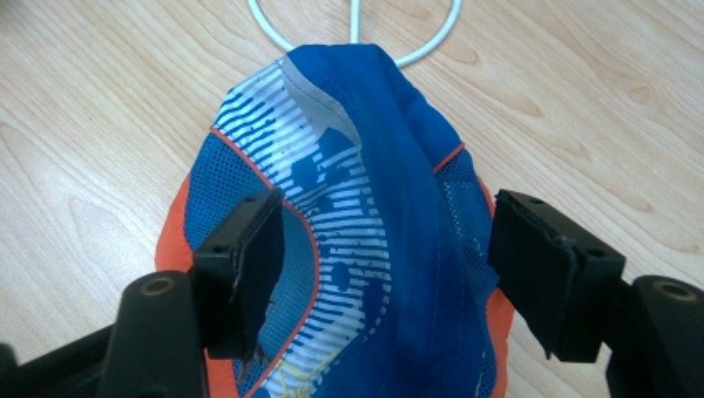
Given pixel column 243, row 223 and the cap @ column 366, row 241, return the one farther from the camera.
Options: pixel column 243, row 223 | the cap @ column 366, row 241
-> the cap @ column 366, row 241
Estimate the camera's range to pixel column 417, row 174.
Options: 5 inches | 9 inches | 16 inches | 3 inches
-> 5 inches
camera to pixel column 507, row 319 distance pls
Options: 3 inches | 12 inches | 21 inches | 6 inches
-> 6 inches
